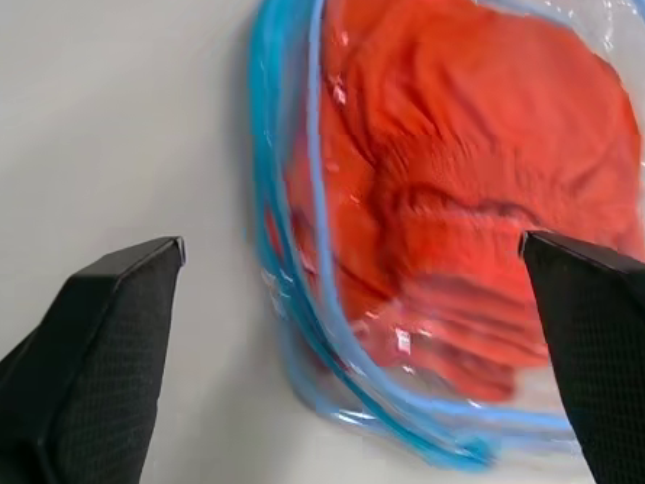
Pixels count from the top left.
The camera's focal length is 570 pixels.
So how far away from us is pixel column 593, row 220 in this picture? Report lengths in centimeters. 20.7
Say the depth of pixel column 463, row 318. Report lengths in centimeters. 17.4
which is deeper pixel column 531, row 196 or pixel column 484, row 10 pixel column 484, row 10
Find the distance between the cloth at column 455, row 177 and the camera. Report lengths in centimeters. 18.0
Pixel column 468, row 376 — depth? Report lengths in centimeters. 17.8
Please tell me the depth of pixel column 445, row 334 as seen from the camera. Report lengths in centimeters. 17.4
